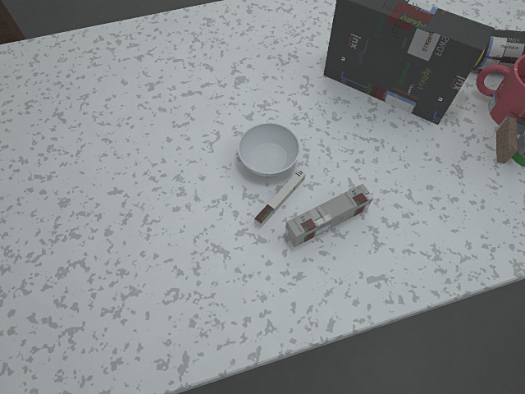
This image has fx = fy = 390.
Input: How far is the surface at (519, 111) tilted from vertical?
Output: About 1°
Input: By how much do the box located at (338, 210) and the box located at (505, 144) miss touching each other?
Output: About 19 cm
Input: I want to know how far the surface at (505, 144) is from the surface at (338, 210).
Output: About 25 cm
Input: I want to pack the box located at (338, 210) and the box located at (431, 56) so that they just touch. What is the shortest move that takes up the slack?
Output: About 16 cm
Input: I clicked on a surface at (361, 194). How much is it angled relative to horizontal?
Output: About 0°
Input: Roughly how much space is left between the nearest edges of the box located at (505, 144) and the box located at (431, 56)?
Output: About 7 cm
